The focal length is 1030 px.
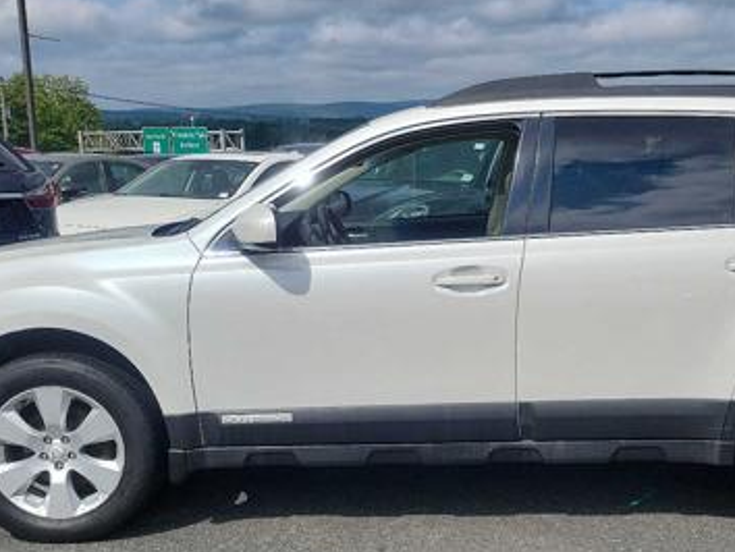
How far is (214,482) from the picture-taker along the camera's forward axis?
477 cm

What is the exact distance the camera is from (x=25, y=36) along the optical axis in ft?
126

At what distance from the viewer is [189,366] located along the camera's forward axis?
158 inches

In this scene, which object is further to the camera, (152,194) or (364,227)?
(152,194)

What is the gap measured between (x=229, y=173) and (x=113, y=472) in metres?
7.85

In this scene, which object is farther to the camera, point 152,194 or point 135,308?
point 152,194

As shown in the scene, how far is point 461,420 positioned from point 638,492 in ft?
3.43

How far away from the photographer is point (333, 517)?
4265 millimetres

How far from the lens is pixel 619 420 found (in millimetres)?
3882

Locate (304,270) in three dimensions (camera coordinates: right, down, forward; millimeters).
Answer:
(-237, -18, 3962)

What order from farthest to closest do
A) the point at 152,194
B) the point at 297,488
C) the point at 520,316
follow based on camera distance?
the point at 152,194, the point at 297,488, the point at 520,316

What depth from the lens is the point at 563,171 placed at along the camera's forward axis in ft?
13.0

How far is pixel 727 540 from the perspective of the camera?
3.86 meters

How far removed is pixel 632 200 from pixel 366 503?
1719mm

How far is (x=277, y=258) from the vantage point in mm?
3994

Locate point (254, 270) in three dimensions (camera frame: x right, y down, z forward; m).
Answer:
(-0.43, -0.02, 3.99)

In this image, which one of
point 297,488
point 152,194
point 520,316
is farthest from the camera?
point 152,194

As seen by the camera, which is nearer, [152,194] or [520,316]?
[520,316]

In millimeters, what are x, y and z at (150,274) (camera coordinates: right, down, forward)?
(-825, 0, 4058)

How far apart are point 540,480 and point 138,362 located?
1861 millimetres

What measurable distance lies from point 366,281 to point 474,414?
658 mm

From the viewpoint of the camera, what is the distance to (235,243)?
4036mm

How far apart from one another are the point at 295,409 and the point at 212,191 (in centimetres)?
774
